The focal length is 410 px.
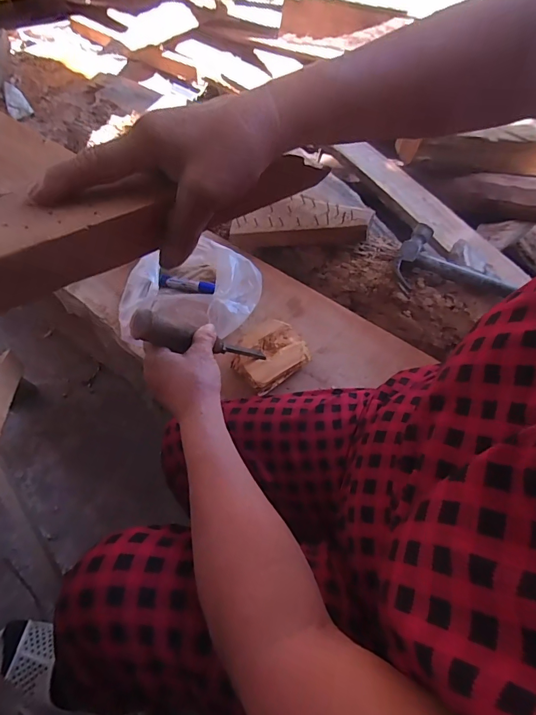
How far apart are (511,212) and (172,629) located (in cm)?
124.5

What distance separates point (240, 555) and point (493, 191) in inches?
46.84

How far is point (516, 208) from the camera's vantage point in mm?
1098

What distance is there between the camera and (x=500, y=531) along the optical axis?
0.542 ft

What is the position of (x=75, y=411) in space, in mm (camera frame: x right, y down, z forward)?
(-447, 126, 940)

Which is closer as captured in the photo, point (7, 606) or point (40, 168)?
point (7, 606)

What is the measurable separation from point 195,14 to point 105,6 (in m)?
0.47

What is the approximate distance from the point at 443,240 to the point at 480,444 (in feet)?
2.45

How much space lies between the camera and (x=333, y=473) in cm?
43.1

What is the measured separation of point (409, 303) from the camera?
2.129ft

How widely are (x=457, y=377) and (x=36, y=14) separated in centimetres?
246.2

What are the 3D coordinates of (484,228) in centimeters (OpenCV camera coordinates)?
(59.9, -35.7, 111.8)

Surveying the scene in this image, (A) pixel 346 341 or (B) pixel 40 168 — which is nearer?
(A) pixel 346 341

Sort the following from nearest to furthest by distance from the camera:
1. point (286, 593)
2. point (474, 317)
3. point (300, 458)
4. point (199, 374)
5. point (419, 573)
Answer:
1. point (419, 573)
2. point (286, 593)
3. point (199, 374)
4. point (300, 458)
5. point (474, 317)

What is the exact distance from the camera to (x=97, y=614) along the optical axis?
274mm

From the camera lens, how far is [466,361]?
0.838ft

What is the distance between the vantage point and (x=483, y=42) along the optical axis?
239mm

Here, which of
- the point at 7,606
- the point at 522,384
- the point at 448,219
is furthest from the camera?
the point at 448,219

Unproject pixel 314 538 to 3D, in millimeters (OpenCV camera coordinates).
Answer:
(49, 189, 425)

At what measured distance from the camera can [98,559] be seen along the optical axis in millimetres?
302

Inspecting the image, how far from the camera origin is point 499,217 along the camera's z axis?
110.9 cm

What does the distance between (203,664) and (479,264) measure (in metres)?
0.74

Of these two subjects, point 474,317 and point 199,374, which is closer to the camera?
point 199,374
